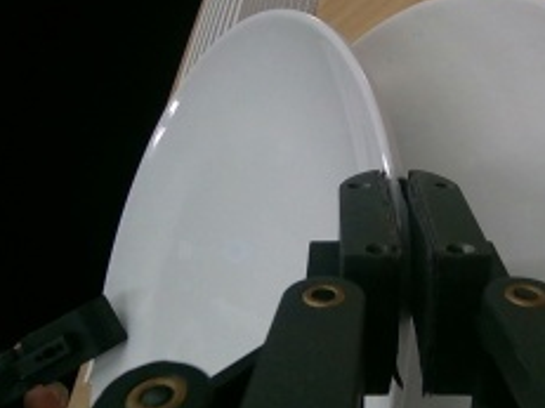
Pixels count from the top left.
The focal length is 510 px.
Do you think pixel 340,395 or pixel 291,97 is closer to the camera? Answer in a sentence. Pixel 340,395 is nearer.
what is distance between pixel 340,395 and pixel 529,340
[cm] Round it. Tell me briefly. 2 cm
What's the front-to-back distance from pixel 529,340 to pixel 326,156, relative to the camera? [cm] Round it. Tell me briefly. 12 cm farther.
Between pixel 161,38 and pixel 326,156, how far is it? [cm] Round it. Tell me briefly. Looks like 108 cm.
